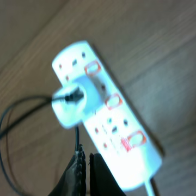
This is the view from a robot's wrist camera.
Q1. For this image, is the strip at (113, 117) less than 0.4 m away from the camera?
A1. yes

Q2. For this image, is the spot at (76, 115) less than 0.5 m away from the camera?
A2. yes

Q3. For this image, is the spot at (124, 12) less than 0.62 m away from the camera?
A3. yes

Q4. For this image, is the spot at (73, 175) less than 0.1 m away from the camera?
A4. yes

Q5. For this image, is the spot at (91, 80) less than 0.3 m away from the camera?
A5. yes

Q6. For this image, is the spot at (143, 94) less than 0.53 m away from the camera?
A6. yes

